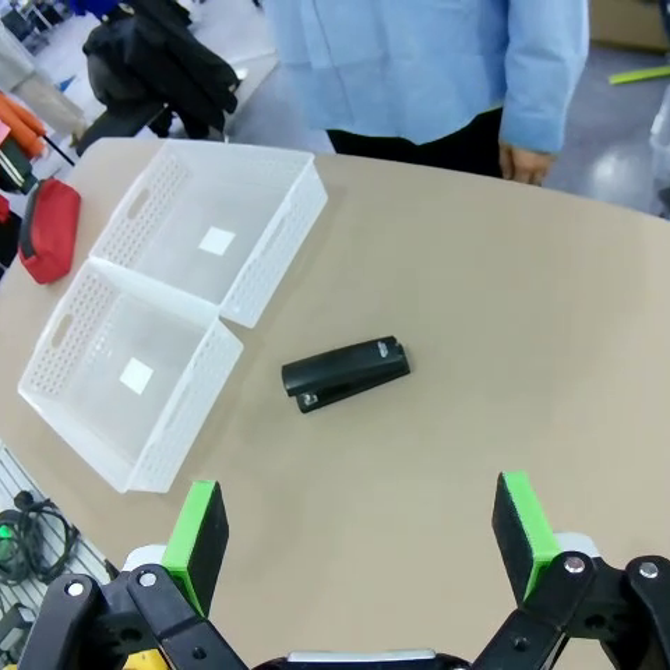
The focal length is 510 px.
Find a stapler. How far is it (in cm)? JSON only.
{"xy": [344, 374], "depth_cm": 46.4}
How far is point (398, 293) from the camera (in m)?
0.53
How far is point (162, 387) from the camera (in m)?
0.59
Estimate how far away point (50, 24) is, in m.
4.02
